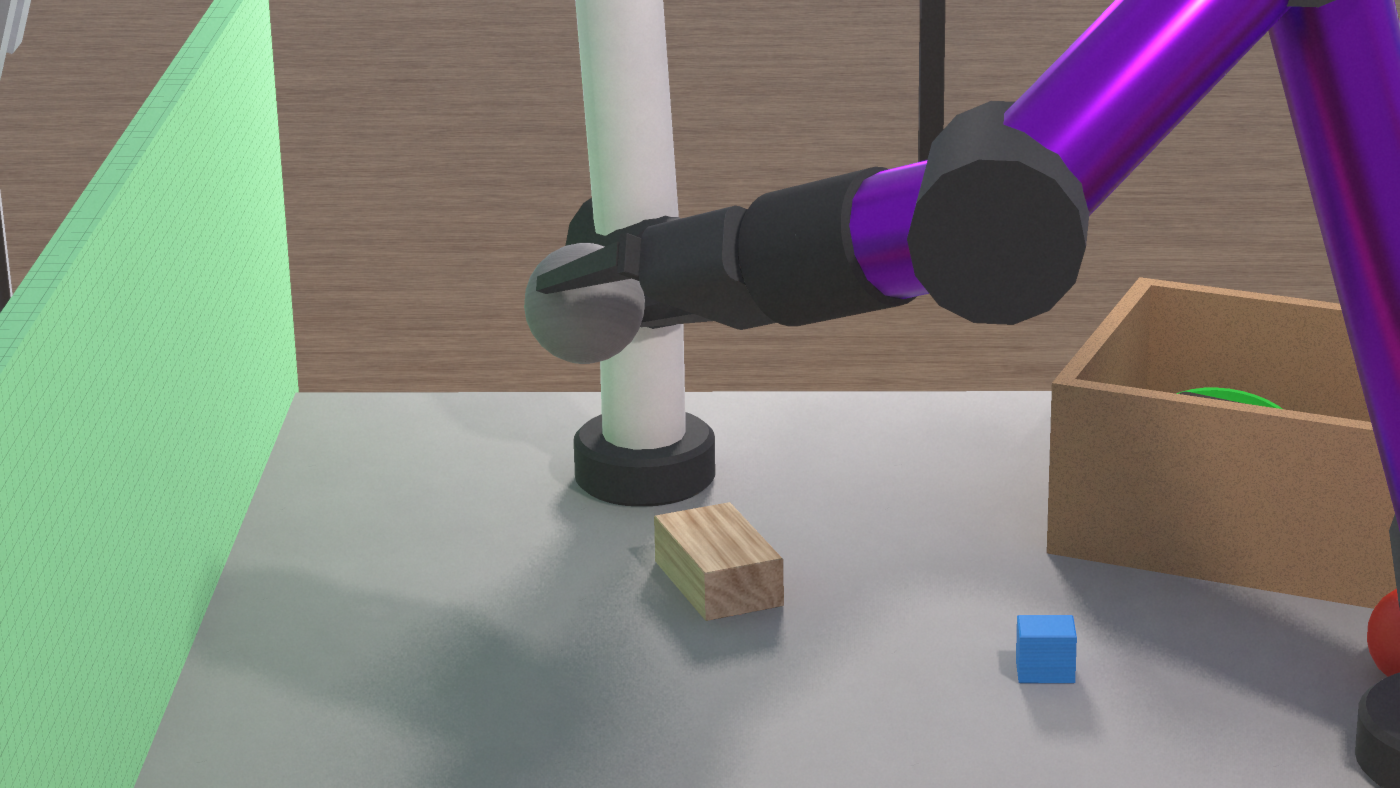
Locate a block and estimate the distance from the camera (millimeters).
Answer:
(719, 561), 1861 millimeters

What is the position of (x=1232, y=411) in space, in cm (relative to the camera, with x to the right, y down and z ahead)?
(32.9, 1.1, 184.9)

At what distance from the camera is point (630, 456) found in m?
2.006

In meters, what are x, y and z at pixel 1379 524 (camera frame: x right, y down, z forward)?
(0.417, 0.080, 1.837)

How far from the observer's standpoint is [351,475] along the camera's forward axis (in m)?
2.070

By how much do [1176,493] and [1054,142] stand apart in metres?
0.506

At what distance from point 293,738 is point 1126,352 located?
63.3cm

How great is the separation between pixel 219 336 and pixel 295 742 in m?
0.320

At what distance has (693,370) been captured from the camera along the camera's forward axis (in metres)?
4.537

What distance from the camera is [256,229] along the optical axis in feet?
6.745

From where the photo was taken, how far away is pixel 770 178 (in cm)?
534.7

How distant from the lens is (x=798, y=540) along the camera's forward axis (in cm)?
196.3

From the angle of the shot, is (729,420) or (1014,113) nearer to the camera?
(1014,113)

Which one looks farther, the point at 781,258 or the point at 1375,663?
the point at 1375,663

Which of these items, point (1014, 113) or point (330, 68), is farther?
point (330, 68)

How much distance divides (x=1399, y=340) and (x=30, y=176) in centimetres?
420.0

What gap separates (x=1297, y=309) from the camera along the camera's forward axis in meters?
2.009

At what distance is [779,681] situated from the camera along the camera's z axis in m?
1.787
